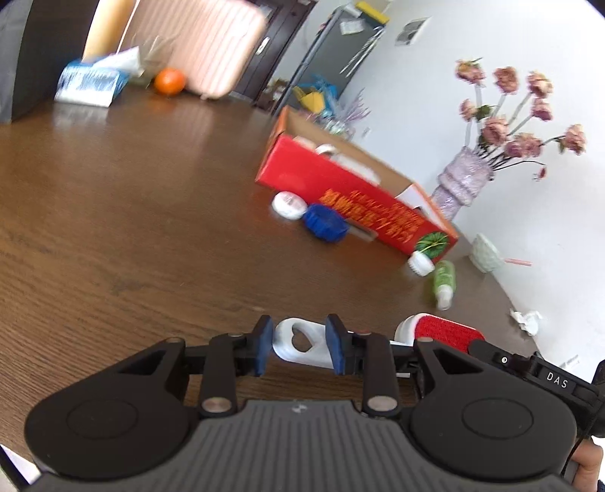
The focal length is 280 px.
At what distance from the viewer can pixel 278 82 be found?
3699 mm

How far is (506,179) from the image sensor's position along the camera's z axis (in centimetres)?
76.9

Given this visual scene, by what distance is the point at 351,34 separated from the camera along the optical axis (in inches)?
90.77

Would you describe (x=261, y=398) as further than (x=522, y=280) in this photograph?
No

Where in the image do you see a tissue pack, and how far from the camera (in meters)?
(89, 83), 0.263 meters

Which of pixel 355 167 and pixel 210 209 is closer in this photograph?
pixel 210 209

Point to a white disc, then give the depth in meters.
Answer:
(288,204), 0.320 meters

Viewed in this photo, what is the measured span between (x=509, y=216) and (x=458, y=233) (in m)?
0.20

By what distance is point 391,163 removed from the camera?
1.51 m

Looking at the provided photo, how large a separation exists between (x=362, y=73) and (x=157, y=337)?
300.1 centimetres

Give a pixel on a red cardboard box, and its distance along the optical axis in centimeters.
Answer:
(351, 196), 35.9 centimeters

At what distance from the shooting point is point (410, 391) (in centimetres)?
20.2

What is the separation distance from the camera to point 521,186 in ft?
2.32

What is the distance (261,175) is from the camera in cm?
34.0

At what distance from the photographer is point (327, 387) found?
176mm

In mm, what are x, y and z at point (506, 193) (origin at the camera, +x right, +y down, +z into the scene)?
(698, -202, 764)

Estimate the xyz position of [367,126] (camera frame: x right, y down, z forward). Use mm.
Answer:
(497, -942, 1930)

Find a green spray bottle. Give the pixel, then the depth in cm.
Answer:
(443, 282), 35.3 cm

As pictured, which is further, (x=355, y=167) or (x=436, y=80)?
(x=436, y=80)

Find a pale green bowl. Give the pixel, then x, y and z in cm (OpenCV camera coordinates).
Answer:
[484,252], at (48.3, -0.2, 63.5)

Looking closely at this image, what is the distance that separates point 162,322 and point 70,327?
5.8 centimetres

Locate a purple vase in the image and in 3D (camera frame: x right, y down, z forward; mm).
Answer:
[459,183], at (453, -199, 703)

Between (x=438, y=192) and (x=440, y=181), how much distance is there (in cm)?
3.5
